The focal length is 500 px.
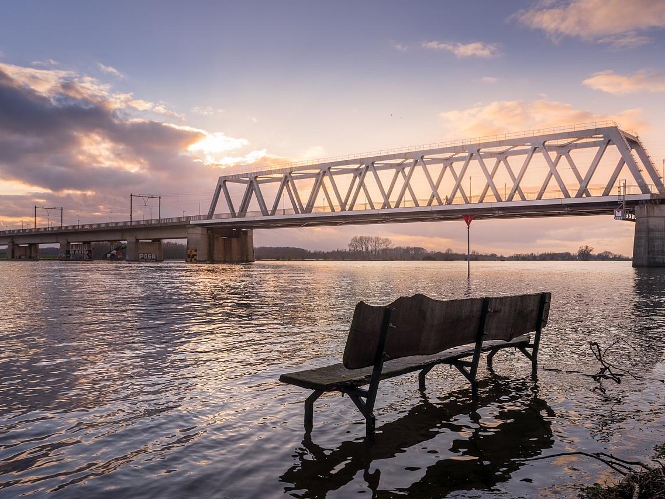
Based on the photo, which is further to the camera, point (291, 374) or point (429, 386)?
point (429, 386)

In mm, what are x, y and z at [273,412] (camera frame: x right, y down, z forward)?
(-705, 1951, 5972)

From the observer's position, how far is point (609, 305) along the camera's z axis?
18.3 metres

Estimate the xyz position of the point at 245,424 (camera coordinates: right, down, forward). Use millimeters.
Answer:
(-953, 1934, 5509)

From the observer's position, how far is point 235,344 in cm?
1056

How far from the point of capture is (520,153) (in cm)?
7167

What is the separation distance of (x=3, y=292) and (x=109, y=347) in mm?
18463

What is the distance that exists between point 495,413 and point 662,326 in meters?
9.43

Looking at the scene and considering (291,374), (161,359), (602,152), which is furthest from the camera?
(602,152)

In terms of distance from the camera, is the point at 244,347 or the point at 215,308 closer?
the point at 244,347

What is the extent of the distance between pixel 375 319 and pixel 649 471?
261cm

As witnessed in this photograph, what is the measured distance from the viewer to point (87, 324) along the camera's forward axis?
1361 centimetres

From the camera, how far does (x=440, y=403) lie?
639cm

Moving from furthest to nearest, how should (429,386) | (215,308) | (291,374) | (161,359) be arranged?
1. (215,308)
2. (161,359)
3. (429,386)
4. (291,374)

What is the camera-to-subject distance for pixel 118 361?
8872mm

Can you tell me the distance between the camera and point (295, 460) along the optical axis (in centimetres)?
456

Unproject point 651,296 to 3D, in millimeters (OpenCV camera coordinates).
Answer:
(13809, 2057, 21566)

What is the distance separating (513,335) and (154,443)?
5263 millimetres

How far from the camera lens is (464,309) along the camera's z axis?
6.42m

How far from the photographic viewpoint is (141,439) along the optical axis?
200 inches

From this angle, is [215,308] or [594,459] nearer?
[594,459]

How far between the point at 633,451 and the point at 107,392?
6.31 meters

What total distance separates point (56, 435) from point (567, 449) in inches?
202
